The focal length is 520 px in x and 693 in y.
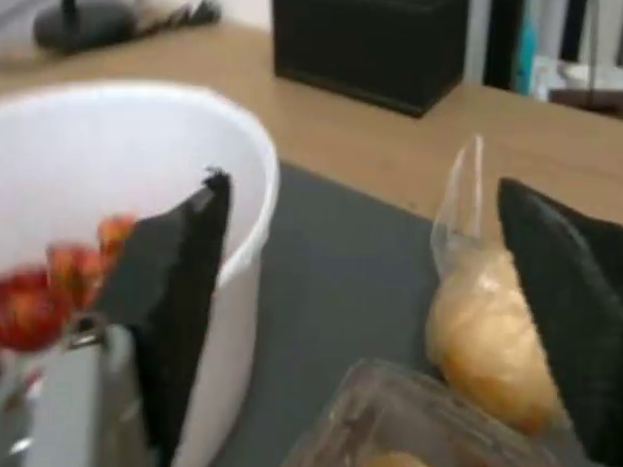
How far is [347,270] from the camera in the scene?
0.358 metres

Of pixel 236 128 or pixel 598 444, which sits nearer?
pixel 598 444

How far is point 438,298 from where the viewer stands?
27.4 cm

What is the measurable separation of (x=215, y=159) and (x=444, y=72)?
0.335 metres

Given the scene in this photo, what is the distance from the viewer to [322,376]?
0.951 feet

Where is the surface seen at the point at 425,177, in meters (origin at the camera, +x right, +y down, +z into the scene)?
(0.100, -0.037, 0.450)

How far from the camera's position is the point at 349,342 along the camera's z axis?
307 mm

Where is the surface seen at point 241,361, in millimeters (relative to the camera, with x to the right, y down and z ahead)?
(-35, 47, 258)

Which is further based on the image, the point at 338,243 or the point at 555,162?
the point at 555,162

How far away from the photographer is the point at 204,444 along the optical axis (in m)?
0.243

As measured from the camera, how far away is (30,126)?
1.089 ft

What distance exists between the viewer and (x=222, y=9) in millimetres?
814

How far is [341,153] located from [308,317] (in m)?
0.192

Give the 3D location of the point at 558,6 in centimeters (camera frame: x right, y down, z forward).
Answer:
(58.2, -40.2, 118.5)

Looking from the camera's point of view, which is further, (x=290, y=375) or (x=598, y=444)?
(x=290, y=375)

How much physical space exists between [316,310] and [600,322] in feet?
0.800

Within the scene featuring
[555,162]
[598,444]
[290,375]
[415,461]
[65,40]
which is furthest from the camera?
[65,40]

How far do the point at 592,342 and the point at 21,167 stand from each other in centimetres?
34.0

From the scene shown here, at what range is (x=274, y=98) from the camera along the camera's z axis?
1.903 feet

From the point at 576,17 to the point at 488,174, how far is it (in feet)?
3.005

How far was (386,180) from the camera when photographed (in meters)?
0.449

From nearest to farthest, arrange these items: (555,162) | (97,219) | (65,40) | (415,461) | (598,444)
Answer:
(598,444), (415,461), (97,219), (555,162), (65,40)

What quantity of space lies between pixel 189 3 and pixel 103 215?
57.4 cm
